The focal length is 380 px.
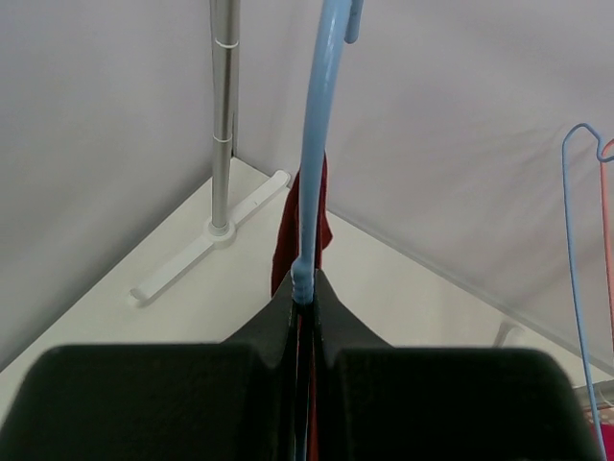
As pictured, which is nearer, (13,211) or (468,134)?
(13,211)

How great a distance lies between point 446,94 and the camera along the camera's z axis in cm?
48.1

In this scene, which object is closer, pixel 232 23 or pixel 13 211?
pixel 232 23

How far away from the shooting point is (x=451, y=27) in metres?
0.42

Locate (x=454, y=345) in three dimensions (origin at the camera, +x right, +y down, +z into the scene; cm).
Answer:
(24.8, 19.2, 64.1)

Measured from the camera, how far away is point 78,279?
580 millimetres

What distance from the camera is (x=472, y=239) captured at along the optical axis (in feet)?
2.07

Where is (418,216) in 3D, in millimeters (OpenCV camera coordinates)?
(189, -30, 654)

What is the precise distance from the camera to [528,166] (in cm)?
49.3

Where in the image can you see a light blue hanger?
(317,144)

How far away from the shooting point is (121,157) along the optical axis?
1.734 ft

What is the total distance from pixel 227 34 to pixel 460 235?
0.48 meters

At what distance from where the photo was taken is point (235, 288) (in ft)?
2.07

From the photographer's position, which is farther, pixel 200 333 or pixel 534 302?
pixel 534 302

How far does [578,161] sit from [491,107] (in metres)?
0.12

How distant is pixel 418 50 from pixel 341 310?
45.2 centimetres

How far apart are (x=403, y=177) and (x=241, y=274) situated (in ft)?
1.04

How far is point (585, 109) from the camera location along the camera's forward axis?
415 mm
